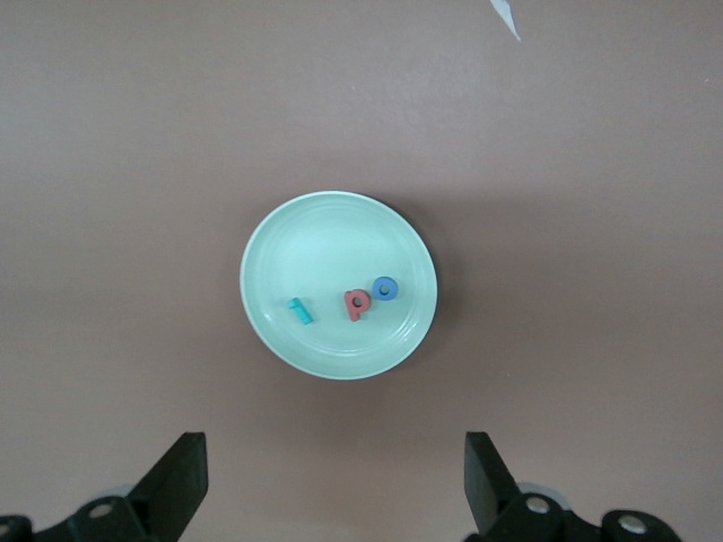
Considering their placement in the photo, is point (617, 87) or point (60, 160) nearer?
point (617, 87)

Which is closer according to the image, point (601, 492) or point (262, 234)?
point (262, 234)

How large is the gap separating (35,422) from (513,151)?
67.1 centimetres

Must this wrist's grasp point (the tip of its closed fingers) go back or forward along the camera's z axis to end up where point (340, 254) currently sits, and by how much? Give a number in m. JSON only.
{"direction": "forward", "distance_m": 0.283}

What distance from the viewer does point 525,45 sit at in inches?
14.77

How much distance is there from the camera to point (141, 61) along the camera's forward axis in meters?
0.42

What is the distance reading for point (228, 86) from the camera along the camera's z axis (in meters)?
0.42

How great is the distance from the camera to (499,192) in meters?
0.41

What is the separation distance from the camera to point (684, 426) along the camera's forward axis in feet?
1.51

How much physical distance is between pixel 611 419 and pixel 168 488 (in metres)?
0.48

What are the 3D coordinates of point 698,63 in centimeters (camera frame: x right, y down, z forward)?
(27.8, -17.7, 36.3)

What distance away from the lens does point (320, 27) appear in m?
0.39

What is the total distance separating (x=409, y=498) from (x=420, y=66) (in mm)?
482

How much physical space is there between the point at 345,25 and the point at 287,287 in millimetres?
256

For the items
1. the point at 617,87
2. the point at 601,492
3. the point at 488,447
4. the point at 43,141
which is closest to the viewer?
the point at 488,447

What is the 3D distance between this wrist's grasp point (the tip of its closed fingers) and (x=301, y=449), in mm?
402

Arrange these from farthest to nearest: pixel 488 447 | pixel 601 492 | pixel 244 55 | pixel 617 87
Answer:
pixel 601 492
pixel 244 55
pixel 617 87
pixel 488 447

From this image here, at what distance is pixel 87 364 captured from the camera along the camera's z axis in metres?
0.53

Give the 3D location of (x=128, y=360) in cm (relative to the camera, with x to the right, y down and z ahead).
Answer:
(-28.6, 10.3, 52.5)

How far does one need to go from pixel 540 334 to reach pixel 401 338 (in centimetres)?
14.3

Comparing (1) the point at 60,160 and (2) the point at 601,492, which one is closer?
(1) the point at 60,160

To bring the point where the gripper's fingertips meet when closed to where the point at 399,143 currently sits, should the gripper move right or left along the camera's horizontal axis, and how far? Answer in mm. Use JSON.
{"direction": "right", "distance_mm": 43}

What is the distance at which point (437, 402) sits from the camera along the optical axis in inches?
19.21

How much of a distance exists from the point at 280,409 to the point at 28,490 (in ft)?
1.35

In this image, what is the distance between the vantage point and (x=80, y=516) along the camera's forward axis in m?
0.10

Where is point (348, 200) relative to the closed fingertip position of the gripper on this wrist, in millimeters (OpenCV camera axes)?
(-5, -134, 255)

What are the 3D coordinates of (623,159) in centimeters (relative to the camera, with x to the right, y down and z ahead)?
(23.3, -10.5, 39.1)
